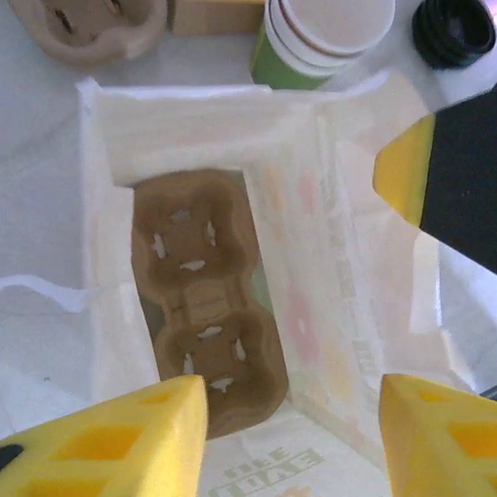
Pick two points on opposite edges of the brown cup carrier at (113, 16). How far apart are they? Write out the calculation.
True size ≈ 10.5 cm
Opposite edges: (18, 16), (166, 16)
Size in pixels = 166 − 18 = 148 px
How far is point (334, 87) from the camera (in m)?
0.455
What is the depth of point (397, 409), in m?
0.080
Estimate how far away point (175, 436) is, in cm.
7.1
